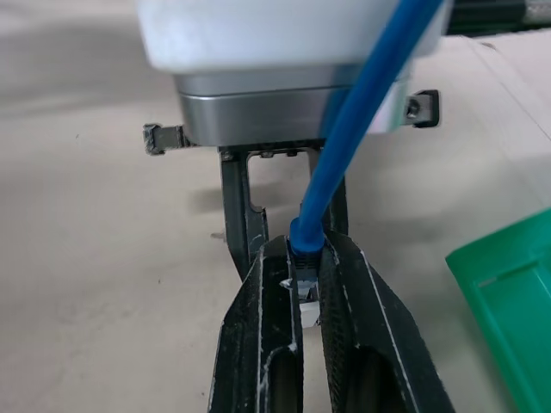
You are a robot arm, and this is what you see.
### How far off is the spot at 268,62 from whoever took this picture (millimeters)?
About 56 mm from the camera.

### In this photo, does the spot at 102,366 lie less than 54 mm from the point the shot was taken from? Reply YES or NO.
NO

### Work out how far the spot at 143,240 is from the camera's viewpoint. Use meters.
Roughly 0.15 m from the viewpoint.

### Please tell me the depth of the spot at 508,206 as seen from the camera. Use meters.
That's 0.18 m.

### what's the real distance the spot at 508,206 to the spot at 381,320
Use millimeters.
Roughly 157 mm in a straight line.

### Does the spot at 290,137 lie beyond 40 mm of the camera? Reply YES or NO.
YES

